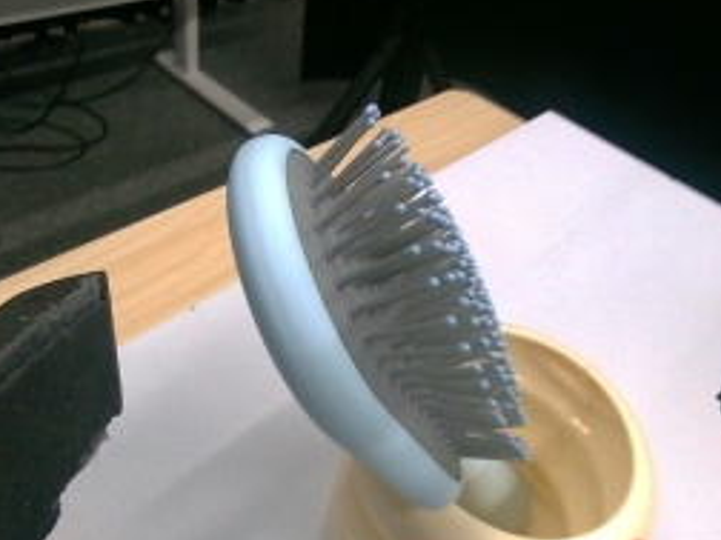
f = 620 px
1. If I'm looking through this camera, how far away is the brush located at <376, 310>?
about 11.5 cm
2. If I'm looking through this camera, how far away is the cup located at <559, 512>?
about 24.1 cm
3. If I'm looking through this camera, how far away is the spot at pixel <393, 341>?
about 11.7 cm
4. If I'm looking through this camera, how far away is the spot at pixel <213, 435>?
about 29.1 cm
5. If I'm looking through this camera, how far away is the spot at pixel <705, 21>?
about 85.4 cm
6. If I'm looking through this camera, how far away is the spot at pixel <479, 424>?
about 13.8 cm
